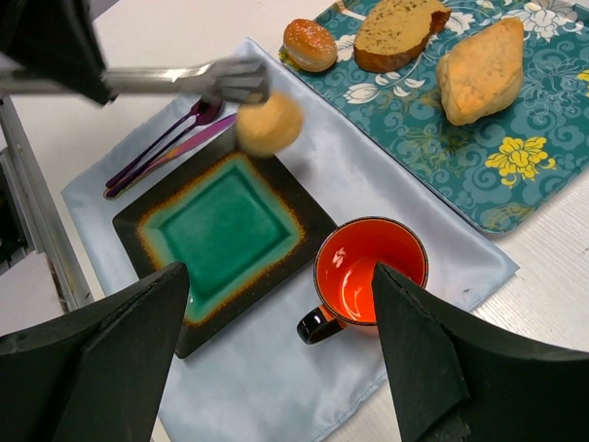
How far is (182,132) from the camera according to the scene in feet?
1.737

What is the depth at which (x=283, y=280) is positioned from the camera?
395 mm

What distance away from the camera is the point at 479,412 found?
66 mm

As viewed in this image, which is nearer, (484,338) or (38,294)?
(484,338)

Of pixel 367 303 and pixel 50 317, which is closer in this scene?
pixel 367 303

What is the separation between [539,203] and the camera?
347 mm

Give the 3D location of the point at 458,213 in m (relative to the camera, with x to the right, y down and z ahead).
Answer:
(0.162, -0.007, 0.375)

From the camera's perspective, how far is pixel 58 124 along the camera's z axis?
0.629 meters

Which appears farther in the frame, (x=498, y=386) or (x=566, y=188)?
(x=566, y=188)

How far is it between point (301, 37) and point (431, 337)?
0.464 metres

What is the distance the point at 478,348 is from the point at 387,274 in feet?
0.195

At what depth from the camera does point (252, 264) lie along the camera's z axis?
0.409 meters

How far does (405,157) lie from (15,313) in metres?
0.523

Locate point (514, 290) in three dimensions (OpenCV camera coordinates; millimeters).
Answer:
(196, 62, 335)

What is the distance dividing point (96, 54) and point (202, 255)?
22.1cm

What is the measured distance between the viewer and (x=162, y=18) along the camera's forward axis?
66.4 cm

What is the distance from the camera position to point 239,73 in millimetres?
331

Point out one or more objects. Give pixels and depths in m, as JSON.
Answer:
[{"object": "reddish bun", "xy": [309, 44], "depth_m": 0.472}, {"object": "slice", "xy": [398, 26], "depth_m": 0.461}, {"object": "loaf", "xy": [484, 68], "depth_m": 0.373}, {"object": "square glazed teal plate", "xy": [222, 233], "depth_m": 0.438}, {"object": "bread", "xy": [268, 125], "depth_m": 0.352}, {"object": "floral tray", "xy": [530, 186], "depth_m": 0.366}]
